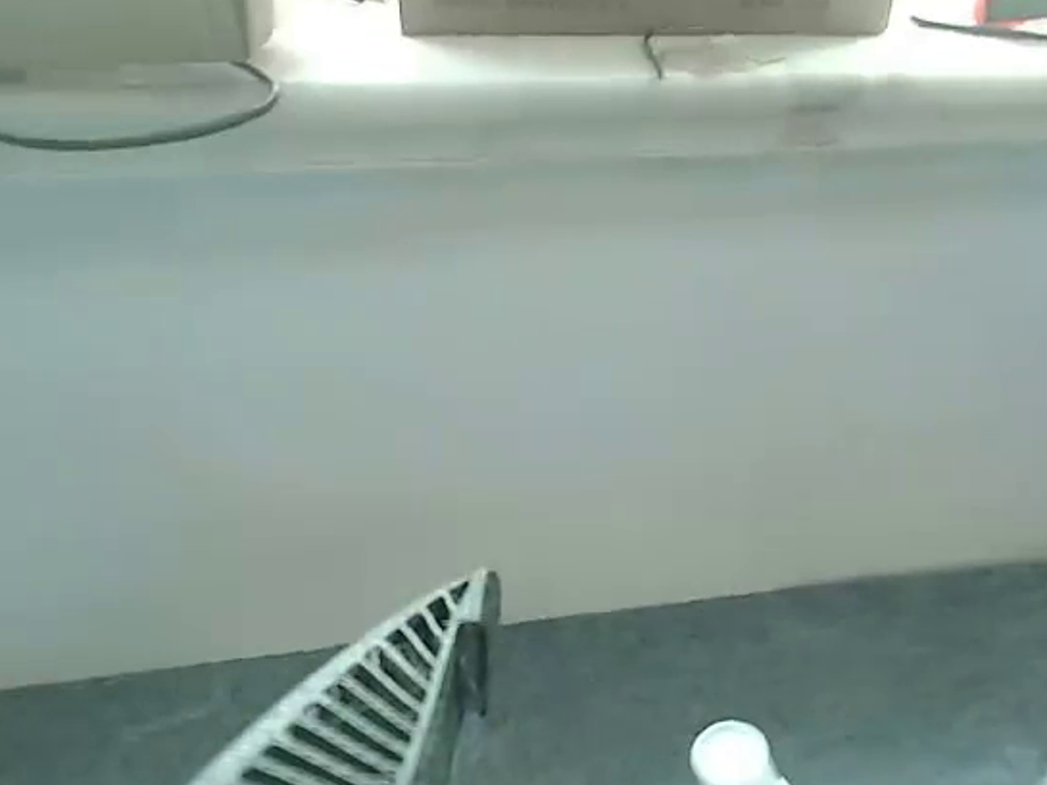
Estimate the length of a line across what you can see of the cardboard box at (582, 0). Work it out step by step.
True span ≈ 18.1 cm
Edges: (400, 0), (890, 0)
Span in the image = 890 - 400 = 490 px
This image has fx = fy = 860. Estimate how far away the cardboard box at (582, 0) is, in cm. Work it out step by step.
Depth = focal length × true span / span in the image = 860 × 18.1 / 490 = 31.8 cm
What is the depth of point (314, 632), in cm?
42.2
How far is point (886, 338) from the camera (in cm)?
37.3
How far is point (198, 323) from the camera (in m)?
0.328
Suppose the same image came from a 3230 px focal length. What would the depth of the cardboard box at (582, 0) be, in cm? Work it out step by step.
Depth = focal length × true span / span in the image = 3230 × 18.1 / 490 = 119.3 cm
